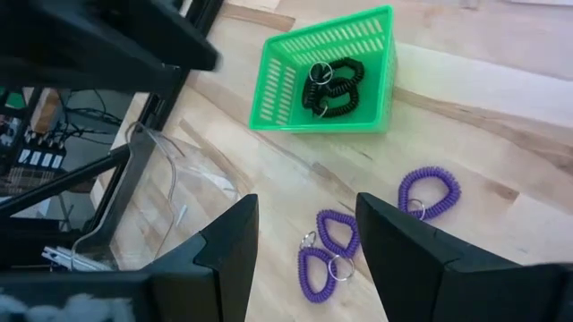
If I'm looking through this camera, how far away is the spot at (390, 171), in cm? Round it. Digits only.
28
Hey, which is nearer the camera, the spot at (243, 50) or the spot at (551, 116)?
spot at (551, 116)
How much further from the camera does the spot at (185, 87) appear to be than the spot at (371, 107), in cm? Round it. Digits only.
25
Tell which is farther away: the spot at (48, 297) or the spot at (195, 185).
spot at (195, 185)
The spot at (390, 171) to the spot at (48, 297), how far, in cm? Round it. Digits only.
28
